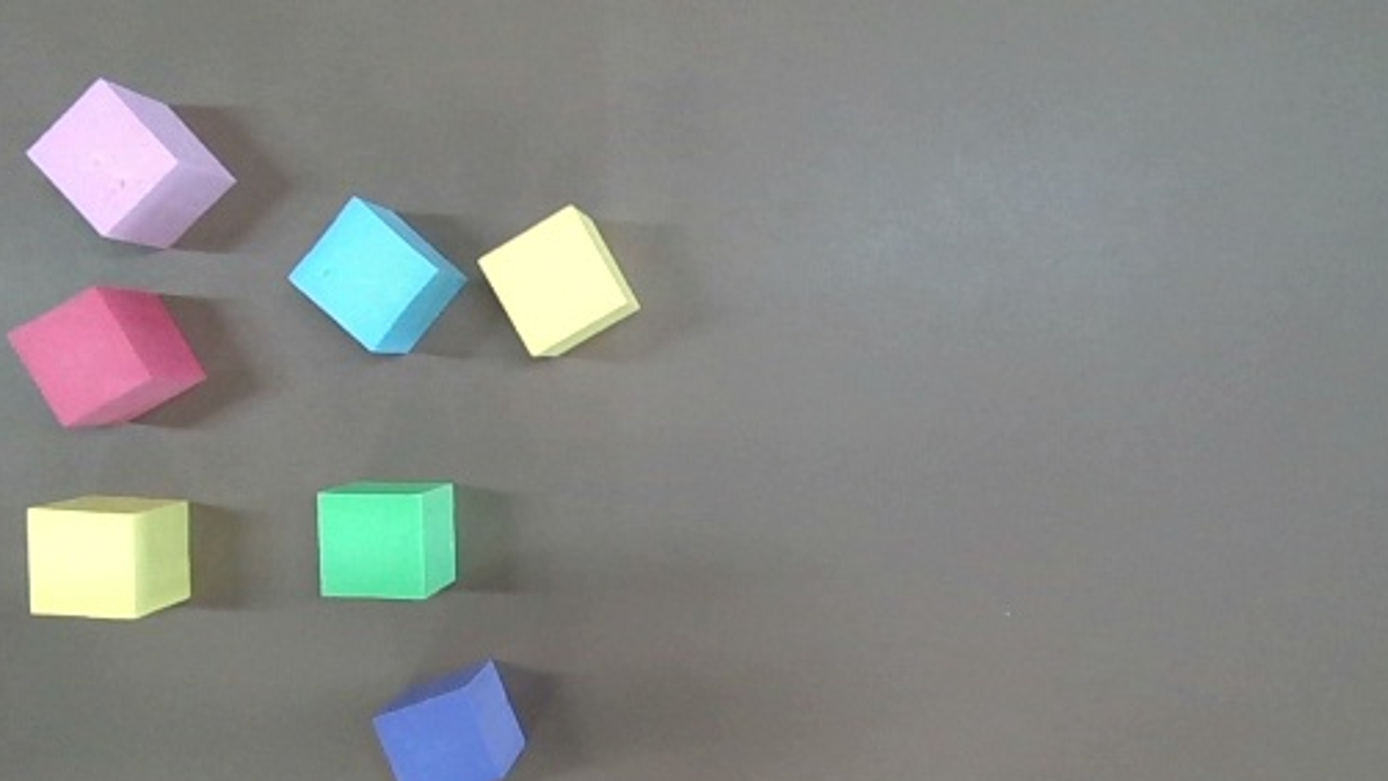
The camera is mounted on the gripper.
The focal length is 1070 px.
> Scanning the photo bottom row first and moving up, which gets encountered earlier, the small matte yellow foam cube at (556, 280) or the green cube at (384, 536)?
The green cube.
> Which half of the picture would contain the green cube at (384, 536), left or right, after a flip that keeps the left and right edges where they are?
Left.
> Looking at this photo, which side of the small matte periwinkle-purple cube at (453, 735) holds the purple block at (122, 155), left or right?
Left.
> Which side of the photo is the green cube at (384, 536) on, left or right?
Left.
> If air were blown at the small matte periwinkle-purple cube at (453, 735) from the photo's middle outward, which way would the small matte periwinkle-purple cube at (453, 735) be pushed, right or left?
Left.
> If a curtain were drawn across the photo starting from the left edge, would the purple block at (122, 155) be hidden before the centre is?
Yes.
